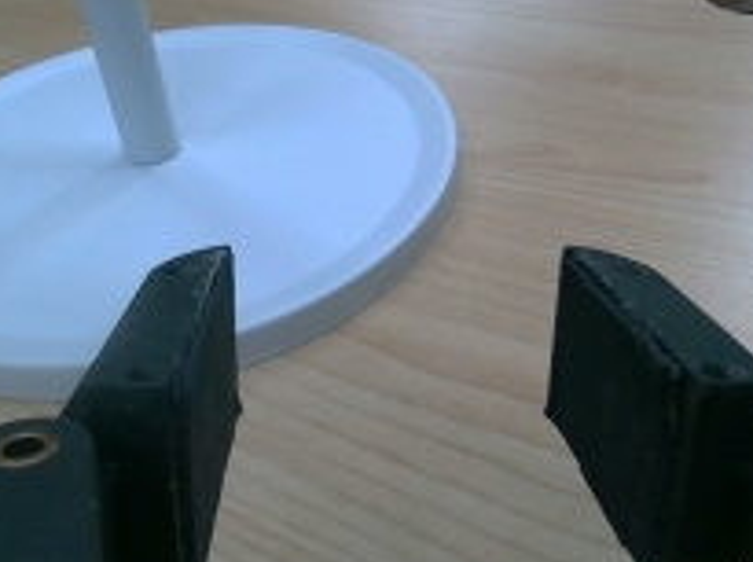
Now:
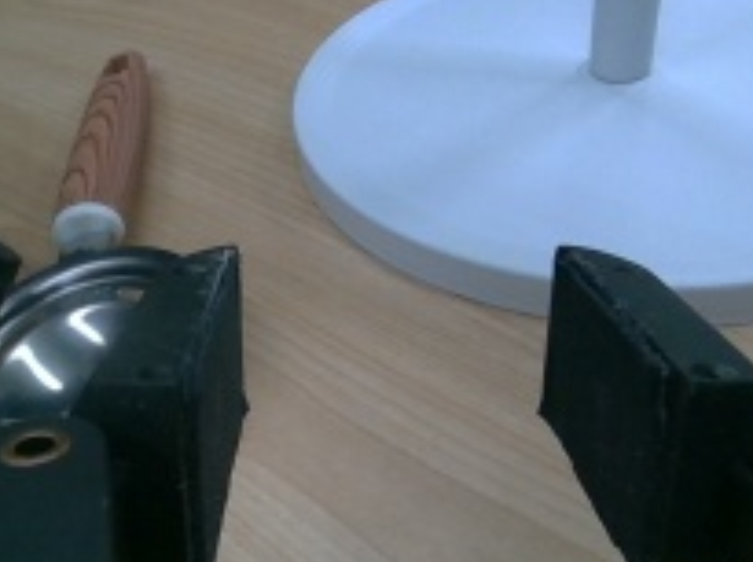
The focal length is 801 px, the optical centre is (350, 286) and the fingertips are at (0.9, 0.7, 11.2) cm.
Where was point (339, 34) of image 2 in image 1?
out of view
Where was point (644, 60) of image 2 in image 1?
[171, 140]
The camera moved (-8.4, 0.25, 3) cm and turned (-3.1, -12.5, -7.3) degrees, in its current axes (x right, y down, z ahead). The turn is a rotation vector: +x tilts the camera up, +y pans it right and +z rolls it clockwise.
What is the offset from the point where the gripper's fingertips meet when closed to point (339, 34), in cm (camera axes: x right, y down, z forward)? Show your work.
Same point in image 1: out of view, so can't triangulate
Depth ≈ 29.2 cm
Right of the camera = (x − centre x) × depth / focal length = (339 − 350) × 29.2 / 801 = -0.4 cm
Down from the camera = (y − centre y) × depth / focal length = (34 − 286) × 29.2 / 801 = -9.2 cm
Offset = (right, down, depth) − fingertips = (-0.4, -9.2, 29.2) − (0.9, 0.7, 11.2) = (-1.3, -9.9, 18.0) cm
Between the fingers? no
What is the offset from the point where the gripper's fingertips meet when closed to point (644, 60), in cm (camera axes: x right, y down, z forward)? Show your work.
Same point in image 1: (171, 140)
Lens distortion: small
Without the rotation = (171, 140) rotated by (3.1, 12.5, 7.3) degrees = (370, 88)
Disparity in x = 370 − 644 = -274 px
Pixels from centre = 370 − 350 = 20 px
Depth = (focal length × move right − pixels from centre × move ahead) / disparity = (801 × (-8.4) − 20 × 3) / (-274) = (-6728.4 − 60) / (-274) = -6788.4 / (-274) = 24.8 cm
Right of the camera = (x − centre x) × depth / focal length = (644 − 350) × 24.8 / 801 = 9.1 cm
Down from the camera = (y − centre y) × depth / focal length = (60 − 286) × 24.8 / 801 = -7.0 cm
Offset = (right, down, depth) − fingertips = (9.1, -7.0, 24.8) − (0.9, 0.7, 11.2) = (8.2, -7.7, 13.6) cm
Between the fingers? no
